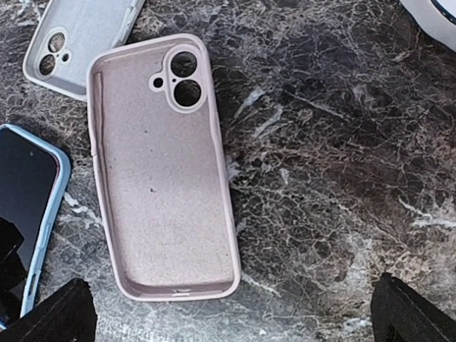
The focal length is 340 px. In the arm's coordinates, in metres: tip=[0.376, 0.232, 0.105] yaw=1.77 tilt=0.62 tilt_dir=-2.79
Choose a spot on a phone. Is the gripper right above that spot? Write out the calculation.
Phone: pixel (25, 174)
Going straight down, the gripper lands at: (252, 249)
Error right in the picture: about -0.152 m
Error up in the picture: about 0.041 m
Picture right, in the arm's axes = (cos(yaw), sin(yaw)) = (cos(1.77), sin(1.77)) = (-0.198, 0.980)
Picture up, in the arm's axes = (-sin(yaw), cos(yaw)) = (-0.980, -0.198)
Move = error right * picture right + error up * picture up = -0.152 * (-0.198, 0.980) + 0.041 * (-0.980, -0.198) = (-0.010, -0.157) m
Target = tip + move = (0.376, 0.232) + (-0.010, -0.157) = (0.366, 0.075) m
Distance to move = sqrt((-0.010)^2 + (-0.157)^2) = 0.157 m
Lined up (within 0.02 m)? 0.157 >= 0.02, so no
